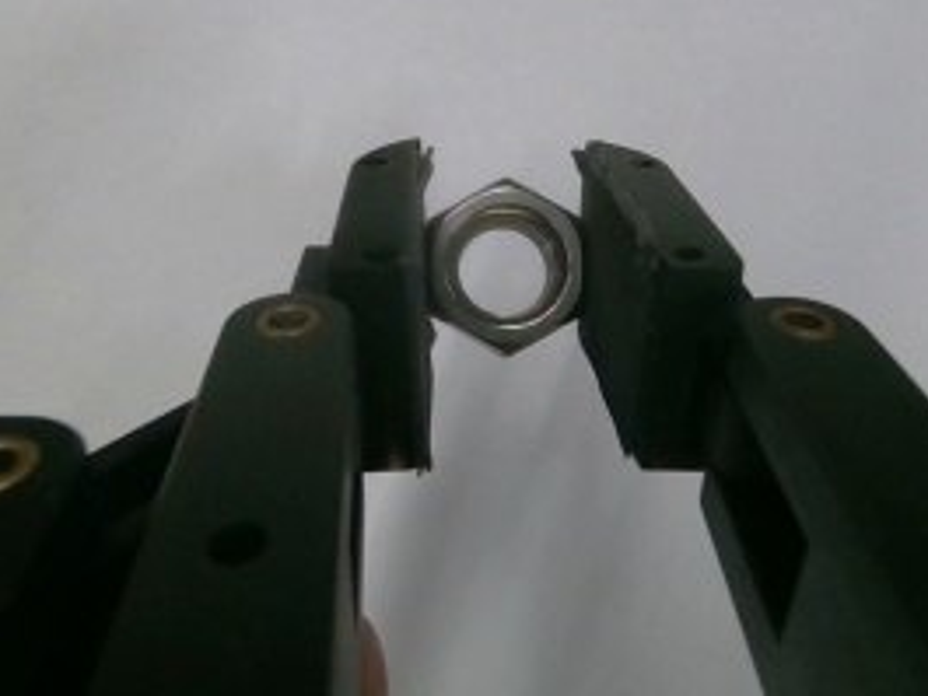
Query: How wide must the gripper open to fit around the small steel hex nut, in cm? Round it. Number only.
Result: 2
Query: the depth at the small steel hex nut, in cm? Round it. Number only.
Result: 10
